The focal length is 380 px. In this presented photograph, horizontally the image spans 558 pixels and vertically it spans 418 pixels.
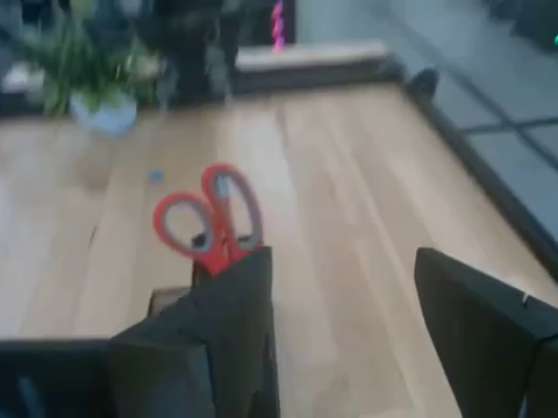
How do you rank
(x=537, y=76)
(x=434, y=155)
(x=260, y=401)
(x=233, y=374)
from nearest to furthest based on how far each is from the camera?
(x=233, y=374) < (x=260, y=401) < (x=434, y=155) < (x=537, y=76)

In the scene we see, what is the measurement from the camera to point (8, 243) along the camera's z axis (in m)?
0.44

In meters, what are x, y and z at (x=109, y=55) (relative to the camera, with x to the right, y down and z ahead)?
(-0.221, -0.202, 0.517)

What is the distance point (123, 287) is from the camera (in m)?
0.39

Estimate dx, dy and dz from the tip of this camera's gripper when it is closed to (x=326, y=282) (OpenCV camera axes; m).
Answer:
(0.027, 0.055, 0.270)

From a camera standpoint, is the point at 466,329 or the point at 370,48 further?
the point at 370,48

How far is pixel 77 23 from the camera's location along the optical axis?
0.52 meters

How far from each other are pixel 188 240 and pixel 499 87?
2.44 metres

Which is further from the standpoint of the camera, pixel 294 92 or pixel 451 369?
pixel 294 92

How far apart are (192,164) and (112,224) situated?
0.13 metres

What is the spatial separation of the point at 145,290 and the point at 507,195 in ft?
1.35

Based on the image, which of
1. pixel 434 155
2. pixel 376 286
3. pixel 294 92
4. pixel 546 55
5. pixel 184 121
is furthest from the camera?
pixel 546 55

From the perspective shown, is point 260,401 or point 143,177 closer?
point 260,401

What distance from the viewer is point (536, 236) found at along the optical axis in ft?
1.25

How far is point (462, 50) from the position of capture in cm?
263.2

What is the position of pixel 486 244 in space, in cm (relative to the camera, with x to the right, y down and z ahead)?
(22.6, 3.9, 39.5)

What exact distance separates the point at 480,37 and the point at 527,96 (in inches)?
36.72

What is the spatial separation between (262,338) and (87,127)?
0.61 meters

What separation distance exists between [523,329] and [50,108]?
1.933ft

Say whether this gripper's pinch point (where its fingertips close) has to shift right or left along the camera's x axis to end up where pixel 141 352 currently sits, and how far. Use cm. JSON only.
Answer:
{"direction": "left", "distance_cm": 3.6}

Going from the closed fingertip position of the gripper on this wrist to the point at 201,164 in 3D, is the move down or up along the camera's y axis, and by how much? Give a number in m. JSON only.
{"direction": "up", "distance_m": 0.079}

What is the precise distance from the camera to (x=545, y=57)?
98.54 inches

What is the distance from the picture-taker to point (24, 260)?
0.42 meters

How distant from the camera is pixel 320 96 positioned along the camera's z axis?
2.111 ft

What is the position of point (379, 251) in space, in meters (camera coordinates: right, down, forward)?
(0.108, 0.045, 0.400)

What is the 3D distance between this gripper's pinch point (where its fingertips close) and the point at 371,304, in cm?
26.7

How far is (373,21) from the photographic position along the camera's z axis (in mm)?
3082
